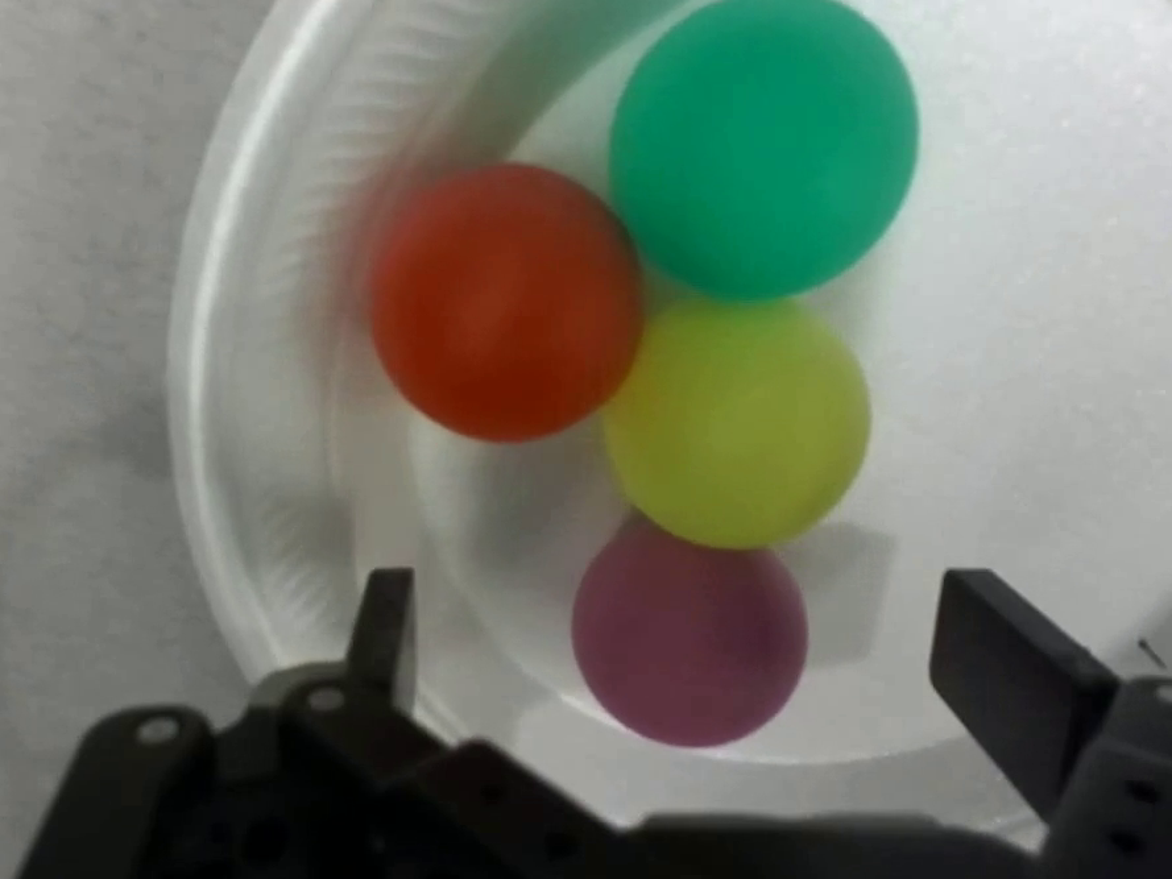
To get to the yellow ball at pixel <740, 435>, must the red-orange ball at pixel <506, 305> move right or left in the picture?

right

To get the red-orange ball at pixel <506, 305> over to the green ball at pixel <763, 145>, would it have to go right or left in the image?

right

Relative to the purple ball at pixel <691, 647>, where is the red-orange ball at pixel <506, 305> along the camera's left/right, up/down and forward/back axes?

left 30 mm / up 49 mm / back 29 mm

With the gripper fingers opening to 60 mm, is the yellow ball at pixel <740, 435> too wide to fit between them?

no

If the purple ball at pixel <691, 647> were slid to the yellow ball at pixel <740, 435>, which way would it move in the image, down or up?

up

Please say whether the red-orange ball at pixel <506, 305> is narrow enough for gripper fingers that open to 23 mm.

no

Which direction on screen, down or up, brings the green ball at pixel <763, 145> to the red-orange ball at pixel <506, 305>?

down

